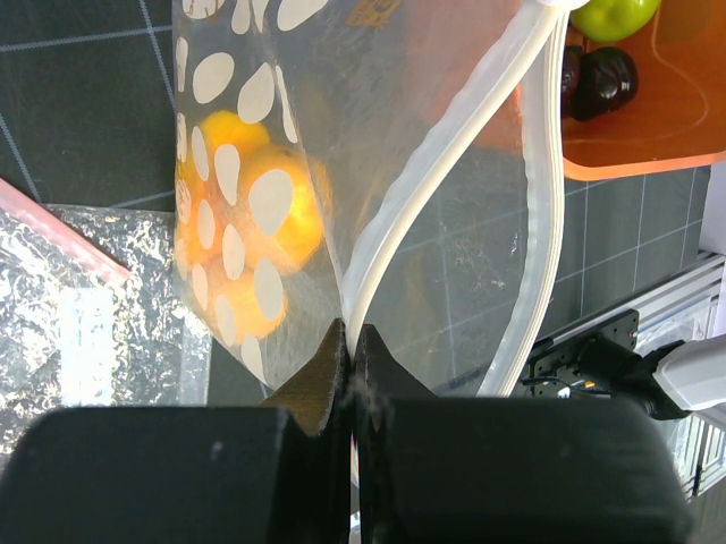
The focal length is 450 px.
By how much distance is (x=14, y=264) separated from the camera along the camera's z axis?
0.30m

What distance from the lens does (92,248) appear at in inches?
12.48

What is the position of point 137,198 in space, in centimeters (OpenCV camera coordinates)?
(-16.5, -5.5, 32.3)

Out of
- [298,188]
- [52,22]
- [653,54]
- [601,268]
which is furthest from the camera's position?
[601,268]

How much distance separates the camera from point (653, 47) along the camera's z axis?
41.1 cm

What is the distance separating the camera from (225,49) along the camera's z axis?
0.660 feet

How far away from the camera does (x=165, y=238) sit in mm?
338

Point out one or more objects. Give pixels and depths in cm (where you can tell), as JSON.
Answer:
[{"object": "bag", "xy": [295, 79], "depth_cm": 16.3}, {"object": "zipper", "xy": [437, 164]}]

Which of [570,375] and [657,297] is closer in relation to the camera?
[570,375]

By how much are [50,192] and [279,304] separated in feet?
0.75

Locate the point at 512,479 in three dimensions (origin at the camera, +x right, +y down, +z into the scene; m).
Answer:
(0.010, 0.014, 0.031)

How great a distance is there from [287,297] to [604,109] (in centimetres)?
37.9

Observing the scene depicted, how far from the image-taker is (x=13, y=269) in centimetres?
30.0

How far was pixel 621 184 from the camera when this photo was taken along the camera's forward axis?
548 mm

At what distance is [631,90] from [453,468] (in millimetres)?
471

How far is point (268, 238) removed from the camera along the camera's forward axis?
174mm

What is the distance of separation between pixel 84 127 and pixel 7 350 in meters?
0.17

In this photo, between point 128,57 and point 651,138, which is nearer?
point 128,57
